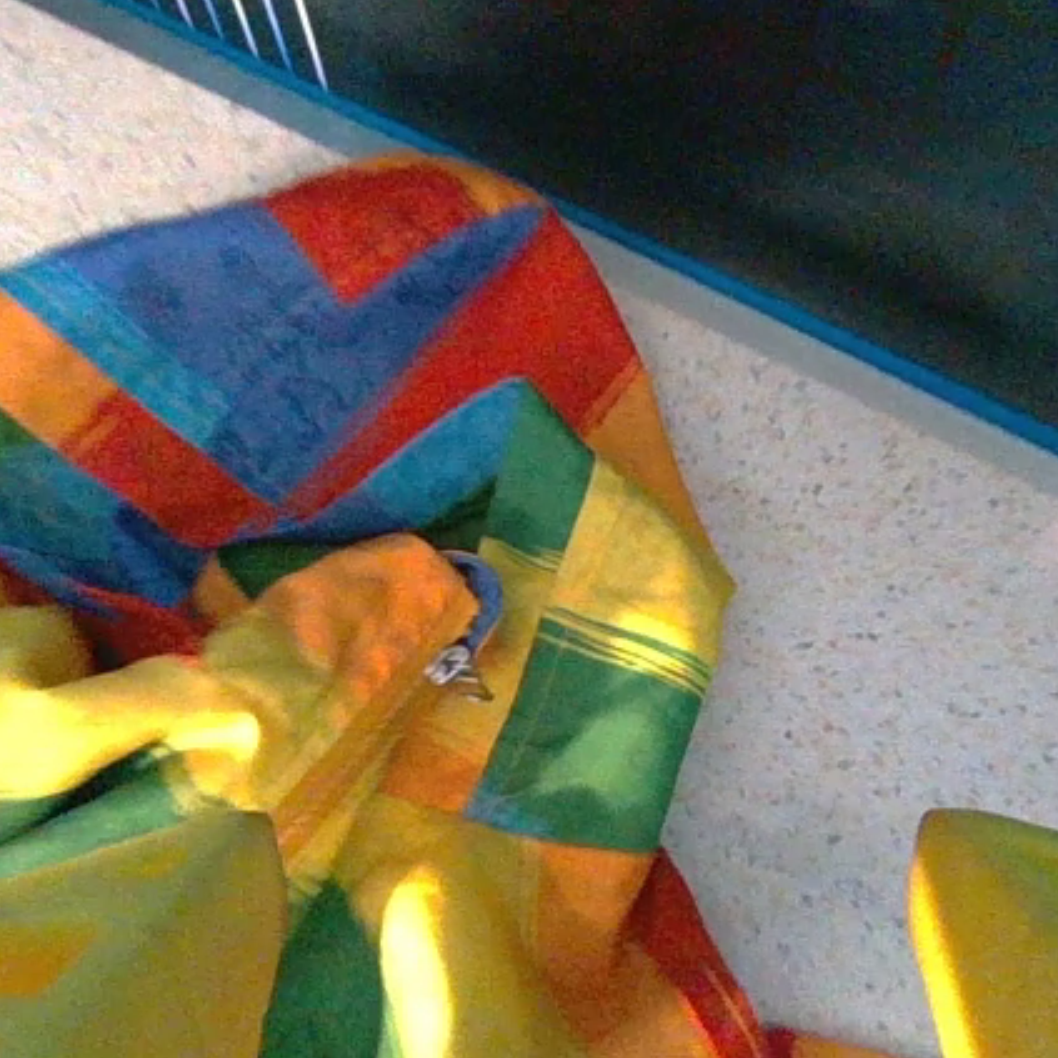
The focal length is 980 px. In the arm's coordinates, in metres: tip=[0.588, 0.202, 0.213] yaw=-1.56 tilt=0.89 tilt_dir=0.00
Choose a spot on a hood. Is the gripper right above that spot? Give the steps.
Hood: at (278, 366)
Going straight down, the gripper lands at: (593, 915)
Error right in the picture ~ -0.095 m
Error up in the picture ~ 0.157 m
Picture right, in the arm's axes = (cos(yaw), sin(yaw)) = (cos(-1.56), sin(-1.56)) = (0.011, -1.000)
Picture up, in the arm's axes = (-sin(yaw), cos(yaw)) = (1.000, 0.011)
Move = error right * picture right + error up * picture up = -0.095 * (0.011, -1.000) + 0.157 * (1.000, 0.011) = (0.156, 0.097) m
Goal = tip + move = (0.588, 0.202) + (0.156, 0.097) = (0.744, 0.299) m
Length of the move = sqrt(0.156**2 + 0.097**2) = 0.184 m
Lined up (within 0.02 m)? 0.184 >= 0.02, so no
